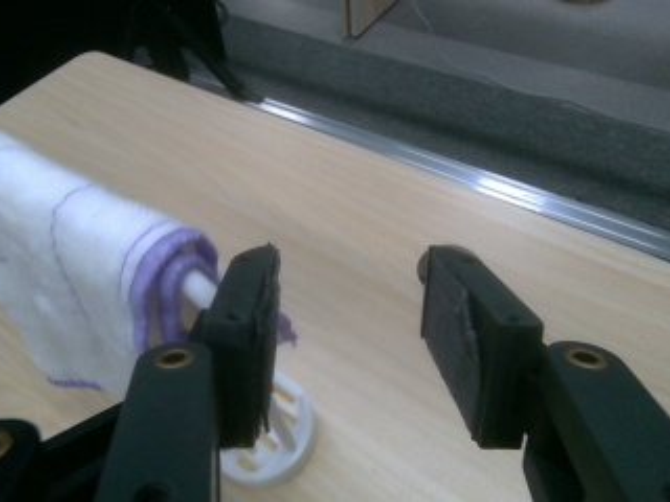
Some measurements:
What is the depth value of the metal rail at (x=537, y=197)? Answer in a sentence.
By my estimate, the metal rail at (x=537, y=197) is 118 cm from the camera.
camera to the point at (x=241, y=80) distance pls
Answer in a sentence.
The distance between the lens and the point at (x=241, y=80) is 158 cm.
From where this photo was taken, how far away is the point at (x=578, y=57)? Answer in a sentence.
Along the camera's viewing axis, the point at (x=578, y=57) is 153 cm out.
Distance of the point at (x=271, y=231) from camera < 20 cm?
No
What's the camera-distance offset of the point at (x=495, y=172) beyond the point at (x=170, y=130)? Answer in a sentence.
The offset in depth of the point at (x=495, y=172) relative to the point at (x=170, y=130) is 79 cm.
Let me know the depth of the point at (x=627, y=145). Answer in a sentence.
The point at (x=627, y=145) is at a depth of 128 cm.
